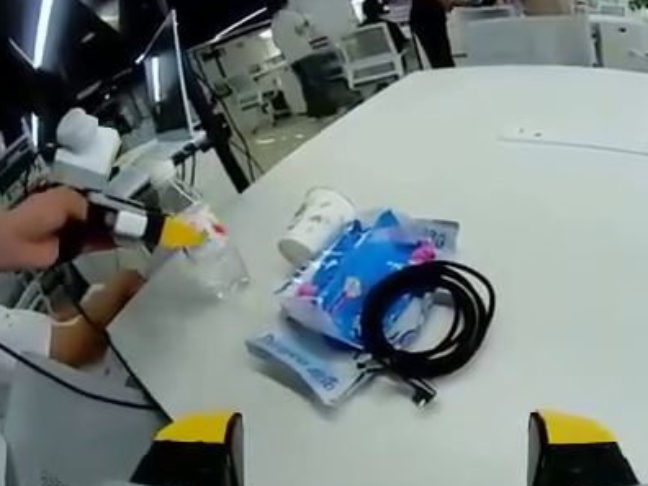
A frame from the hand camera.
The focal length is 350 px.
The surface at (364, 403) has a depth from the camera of 244 millimetres.
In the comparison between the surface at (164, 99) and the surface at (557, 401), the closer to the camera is the surface at (557, 401).
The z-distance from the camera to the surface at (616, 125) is 415 millimetres.
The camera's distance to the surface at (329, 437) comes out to 230 millimetres.
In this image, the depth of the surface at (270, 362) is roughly 313 millimetres.
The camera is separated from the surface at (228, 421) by 97 millimetres.
